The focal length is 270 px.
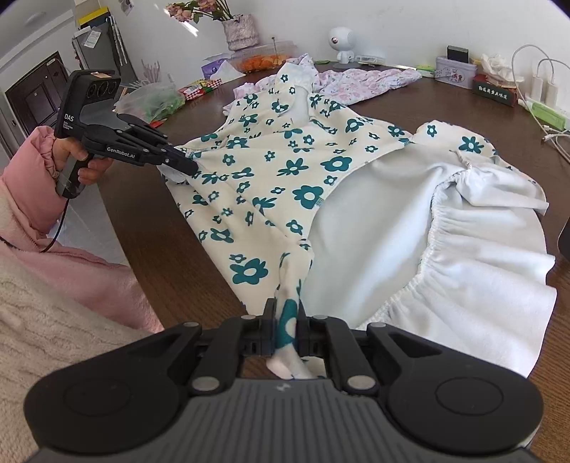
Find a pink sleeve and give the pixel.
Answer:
(32, 185)

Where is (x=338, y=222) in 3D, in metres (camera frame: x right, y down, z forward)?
(0.048, -0.017, 0.237)

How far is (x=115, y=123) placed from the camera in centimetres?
26.7

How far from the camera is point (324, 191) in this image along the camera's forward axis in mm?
247

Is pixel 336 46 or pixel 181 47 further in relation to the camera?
pixel 181 47

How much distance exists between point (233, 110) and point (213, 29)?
1072mm

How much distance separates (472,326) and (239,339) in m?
0.16

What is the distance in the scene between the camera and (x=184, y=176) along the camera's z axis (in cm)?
32.1

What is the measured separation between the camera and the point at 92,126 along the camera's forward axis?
0.23 meters

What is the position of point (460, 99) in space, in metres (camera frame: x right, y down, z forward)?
(0.360, -0.290, 0.398)

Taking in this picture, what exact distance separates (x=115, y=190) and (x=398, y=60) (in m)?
0.80

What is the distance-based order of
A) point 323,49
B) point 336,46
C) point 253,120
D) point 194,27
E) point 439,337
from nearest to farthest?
1. point 439,337
2. point 253,120
3. point 336,46
4. point 323,49
5. point 194,27

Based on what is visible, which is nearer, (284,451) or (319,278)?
(284,451)

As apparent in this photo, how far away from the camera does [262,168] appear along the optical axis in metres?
0.30

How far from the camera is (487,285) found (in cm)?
15.6

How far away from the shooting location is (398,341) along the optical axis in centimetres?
7.9

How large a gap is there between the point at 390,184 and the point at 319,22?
794 millimetres

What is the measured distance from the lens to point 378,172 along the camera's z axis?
0.26 metres
